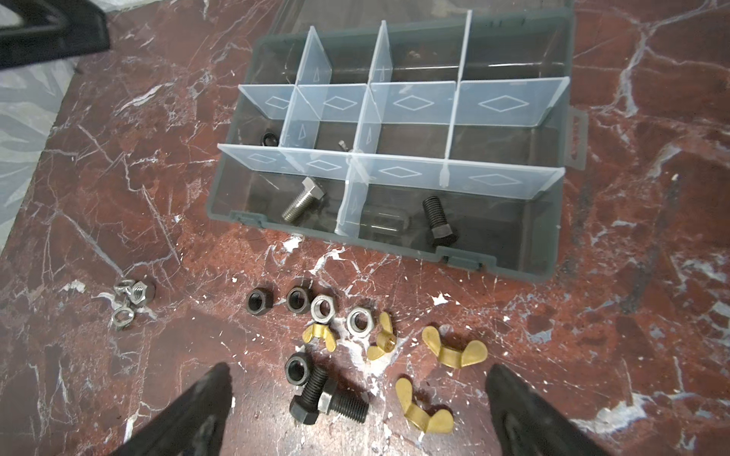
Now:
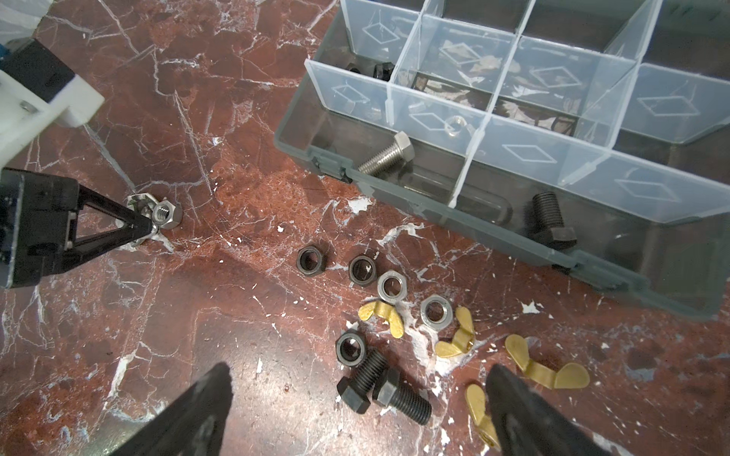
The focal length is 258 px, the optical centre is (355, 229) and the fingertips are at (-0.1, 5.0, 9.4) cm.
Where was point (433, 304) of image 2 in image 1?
[360, 315]
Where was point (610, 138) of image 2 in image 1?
[446, 149]
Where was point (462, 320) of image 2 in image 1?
[383, 323]
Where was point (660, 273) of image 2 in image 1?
[533, 244]
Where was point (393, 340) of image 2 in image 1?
[334, 354]
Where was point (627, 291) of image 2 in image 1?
[487, 270]
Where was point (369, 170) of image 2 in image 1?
[290, 215]
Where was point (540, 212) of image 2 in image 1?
[428, 215]
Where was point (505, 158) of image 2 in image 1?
[389, 178]
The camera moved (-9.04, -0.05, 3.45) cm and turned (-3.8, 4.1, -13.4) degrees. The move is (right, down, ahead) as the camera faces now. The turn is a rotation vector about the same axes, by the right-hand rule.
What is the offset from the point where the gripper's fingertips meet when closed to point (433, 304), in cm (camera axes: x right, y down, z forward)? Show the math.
In image 1: (360, 315)
Lens distortion: small
With the camera's turn undone = (360, 315) rotated by (3.8, -4.1, 13.4) degrees = (324, 294)
Parallax in x = 324 - 433 = -109 px
Pixels from centre = 324 - 355 = -31 px
Depth = (focal length × move right - pixels from centre × move ahead) / parallax = (258 × (-9.04) - (-31) × 3.45) / (-109) = (-2332.32 - (-106.95)) / (-109) = -2225.37 / (-109) = 20.4 cm
Right of the camera ≈ 6.2 cm
Down from the camera ≈ 5.6 cm
From the fingertips = (right, down, depth) - fingertips = (6.2, 5.6, 20.4) - (-0.1, 5.0, 9.4) = (6.3, 0.6, 11.0) cm
Between the fingers? no
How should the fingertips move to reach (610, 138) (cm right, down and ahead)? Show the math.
In image 1: (446, 149)
Lens distortion: small
With the camera's turn undone = (446, 149) rotated by (3.8, -4.1, 13.4) degrees = (445, 154)
Parallax in x = 445 - 610 = -165 px
Pixels from centre = 445 - 355 = 90 px
Depth = (focal length × move right - pixels from centre × move ahead) / parallax = (258 × (-9.04) - 90 × 3.45) / (-165) = (-2332.32 - 310.5) / (-165) = -2642.82 / (-165) = 16.0 cm
Right of the camera ≈ 15.9 cm
Down from the camera ≈ -5.3 cm
From the fingertips = (right, down, depth) - fingertips = (15.9, -5.3, 16.0) - (-0.1, 5.0, 9.4) = (16.0, -10.3, 6.6) cm
Between the fingers? no
